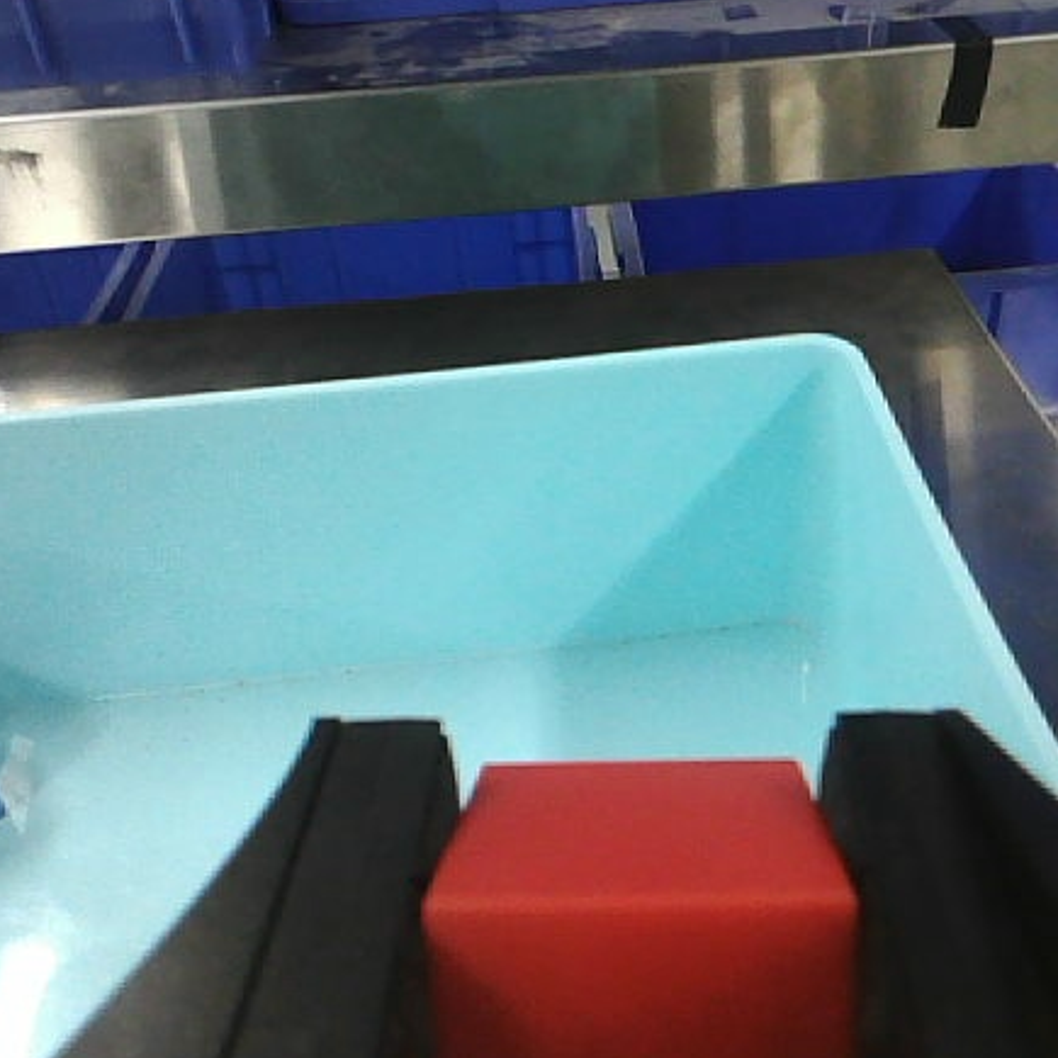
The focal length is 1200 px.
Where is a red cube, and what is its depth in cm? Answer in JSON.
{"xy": [628, 915], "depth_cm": 9.2}
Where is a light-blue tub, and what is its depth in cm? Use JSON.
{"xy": [657, 550], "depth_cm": 36.8}
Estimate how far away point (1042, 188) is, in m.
1.26
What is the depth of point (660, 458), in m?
0.35
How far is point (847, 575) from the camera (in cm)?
33.8
